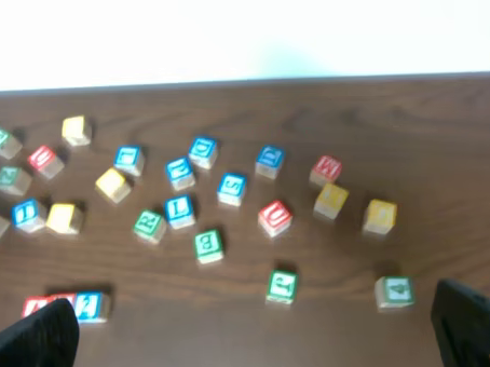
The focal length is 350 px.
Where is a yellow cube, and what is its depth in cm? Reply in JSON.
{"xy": [380, 214], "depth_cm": 43.1}
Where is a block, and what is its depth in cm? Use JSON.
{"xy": [270, 158], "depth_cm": 47.3}
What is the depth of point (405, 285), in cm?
39.3
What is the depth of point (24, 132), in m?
0.554
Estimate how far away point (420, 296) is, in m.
0.415
